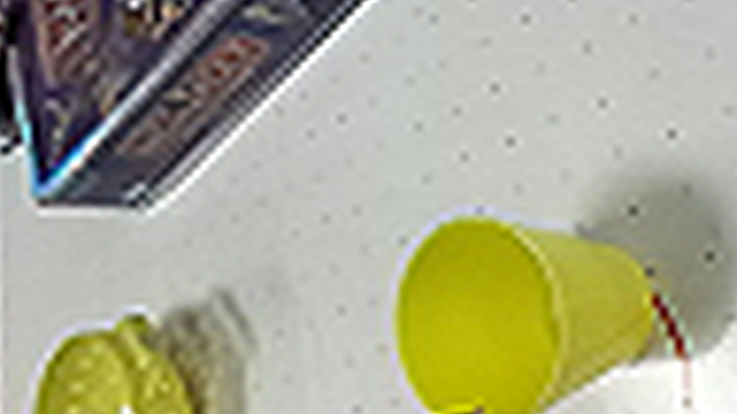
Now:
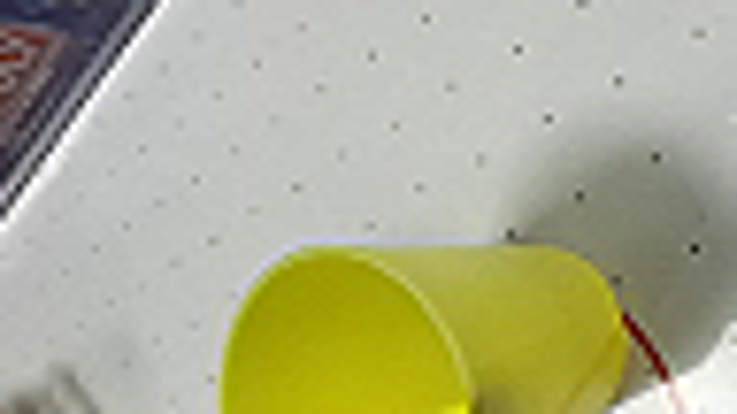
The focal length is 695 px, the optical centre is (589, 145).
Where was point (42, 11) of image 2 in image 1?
[263, 27]
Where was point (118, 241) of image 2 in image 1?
[282, 200]
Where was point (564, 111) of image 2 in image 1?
[630, 149]
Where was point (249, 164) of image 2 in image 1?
[393, 156]
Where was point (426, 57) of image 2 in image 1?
[536, 98]
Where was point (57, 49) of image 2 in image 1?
[262, 55]
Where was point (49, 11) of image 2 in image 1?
[267, 28]
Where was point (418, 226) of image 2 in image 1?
[515, 217]
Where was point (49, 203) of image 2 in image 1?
[231, 164]
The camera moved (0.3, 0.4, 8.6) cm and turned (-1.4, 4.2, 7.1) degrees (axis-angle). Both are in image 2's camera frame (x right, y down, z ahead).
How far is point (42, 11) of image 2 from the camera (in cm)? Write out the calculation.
Same point in image 1: (263, 27)
Lens distortion: small
Corrected for the turn = (263, 27) rotated by (1.4, -4.2, -7.1) degrees = (183, 51)
Shift in x = 183 − 42 = 141 px
Pixels from centre = 183 − 589 = -406 px
Depth = (focal length × move right − pixels from centre × move ahead) ÷ shift = (695 × 0.3 − (-406) × 8.6) ÷ 141 = (208.5 − (-3491.6)) ÷ 141 = 3700.1 ÷ 141 = 26.2 cm
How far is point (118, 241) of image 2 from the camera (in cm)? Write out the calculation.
Same point in image 1: (282, 200)
Lens distortion: small
Corrected for the turn = (282, 200) rotated by (1.4, -4.2, -7.1) degrees = (228, 227)
Shift in x = 228 − 118 = 110 px
Pixels from centre = 228 − 589 = -361 px
Depth = (focal length × move right − pixels from centre × move ahead) ÷ shift = (695 × 0.3 − (-361) × 8.6) ÷ 110 = (208.5 − (-3104.6)) ÷ 110 = 3313.1 ÷ 110 = 30.1 cm
